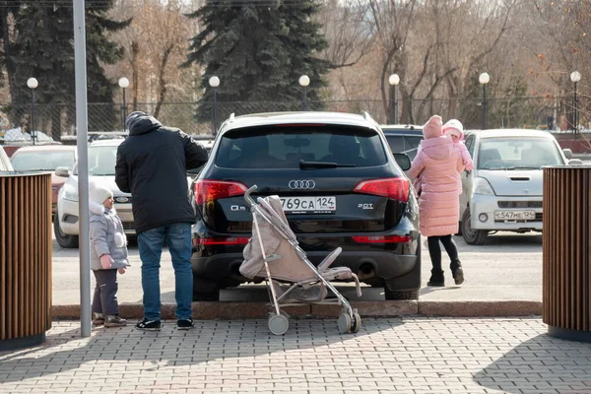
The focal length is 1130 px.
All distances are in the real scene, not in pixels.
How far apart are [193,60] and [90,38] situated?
526 cm

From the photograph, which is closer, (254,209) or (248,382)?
(248,382)

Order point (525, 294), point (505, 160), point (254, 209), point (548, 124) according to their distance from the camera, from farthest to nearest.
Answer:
point (548, 124)
point (505, 160)
point (525, 294)
point (254, 209)

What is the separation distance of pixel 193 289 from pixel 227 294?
3.96 feet

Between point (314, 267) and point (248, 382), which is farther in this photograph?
point (314, 267)

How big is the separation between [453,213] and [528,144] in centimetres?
646

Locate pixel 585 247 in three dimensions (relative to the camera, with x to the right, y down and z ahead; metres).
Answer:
(2.03, 0.35, 7.89)

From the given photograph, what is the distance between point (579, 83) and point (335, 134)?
3233cm

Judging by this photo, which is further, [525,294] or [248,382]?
[525,294]

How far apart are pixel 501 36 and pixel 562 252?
48.3 m

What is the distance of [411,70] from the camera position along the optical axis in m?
55.5

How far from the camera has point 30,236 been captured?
7832 mm

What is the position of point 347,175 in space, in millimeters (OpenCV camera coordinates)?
(411, -168, 8977)

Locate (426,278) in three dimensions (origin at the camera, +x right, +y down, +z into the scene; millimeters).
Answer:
(1392, 860, 11969)

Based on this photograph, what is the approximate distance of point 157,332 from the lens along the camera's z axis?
8.70 metres

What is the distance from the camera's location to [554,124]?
6041 centimetres

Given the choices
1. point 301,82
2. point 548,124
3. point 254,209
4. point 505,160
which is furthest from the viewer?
point 548,124

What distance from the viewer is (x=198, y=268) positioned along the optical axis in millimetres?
9125

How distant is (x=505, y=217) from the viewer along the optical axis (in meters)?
15.9

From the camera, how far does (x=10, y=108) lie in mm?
51281

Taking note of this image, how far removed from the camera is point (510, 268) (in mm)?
12875

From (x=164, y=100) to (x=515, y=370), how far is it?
180ft

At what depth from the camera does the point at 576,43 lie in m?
33.6
